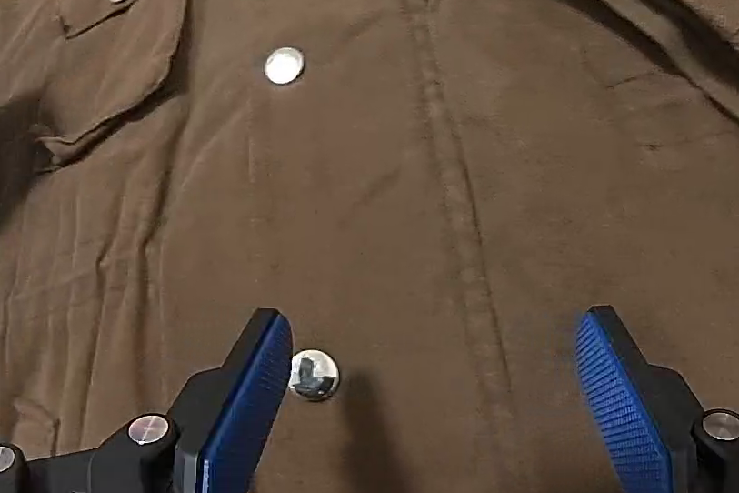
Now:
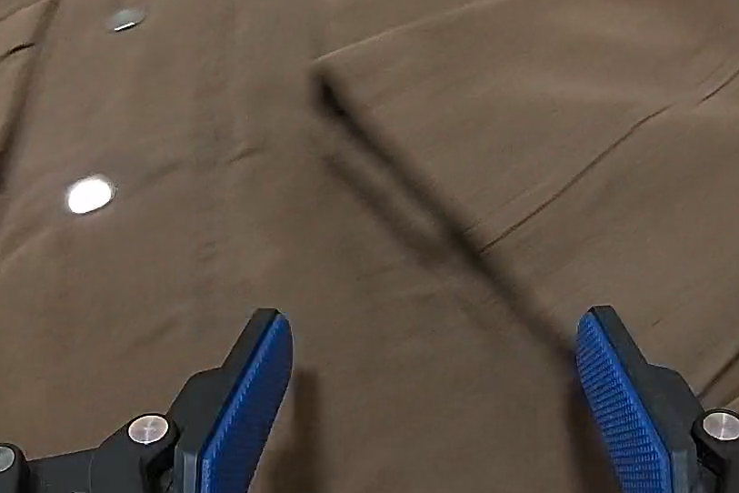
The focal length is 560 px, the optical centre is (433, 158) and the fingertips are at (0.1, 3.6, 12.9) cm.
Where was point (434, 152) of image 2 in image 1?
out of view
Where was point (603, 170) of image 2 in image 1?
out of view
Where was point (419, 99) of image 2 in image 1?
out of view
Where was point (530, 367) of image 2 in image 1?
out of view
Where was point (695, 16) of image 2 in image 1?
out of view
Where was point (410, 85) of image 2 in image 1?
out of view
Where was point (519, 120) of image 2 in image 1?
out of view
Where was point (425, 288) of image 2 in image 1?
[669, 96]
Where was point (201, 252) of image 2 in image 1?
[422, 92]
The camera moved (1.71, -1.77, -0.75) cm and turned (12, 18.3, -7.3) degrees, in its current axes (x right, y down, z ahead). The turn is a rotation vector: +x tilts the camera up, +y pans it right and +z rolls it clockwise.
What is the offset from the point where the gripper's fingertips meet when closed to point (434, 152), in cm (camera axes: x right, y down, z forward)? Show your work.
Match in image 1: out of view, so can't triangulate
Depth: about 15.8 cm
Right of the camera = (x - centre x) * depth / focal length = (434 - 433) * 15.8 / 560 = 0.0 cm
Down from the camera = (y - centre y) * depth / focal length = (152 - 158) * 15.8 / 560 = -0.2 cm
From the fingertips = (right, down, depth) - fingertips = (0.0, -0.2, 15.8) - (0.1, 3.6, 12.9) = (-0.1, -3.8, 2.9) cm
Would the fingertips close on that exact spot? no
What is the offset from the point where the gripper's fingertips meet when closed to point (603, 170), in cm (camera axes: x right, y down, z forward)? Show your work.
Match in image 1: out of view, so can't triangulate
Depth: about 15.5 cm
Right of the camera = (x - centre x) * depth / focal length = (603 - 433) * 15.5 / 560 = 4.7 cm
Down from the camera = (y - centre y) * depth / focal length = (170 - 158) * 15.5 / 560 = 0.3 cm
From the fingertips = (right, down, depth) - fingertips = (4.7, 0.3, 15.5) - (0.1, 3.6, 12.9) = (4.6, -3.3, 2.6) cm
Would the fingertips close on that exact spot? no
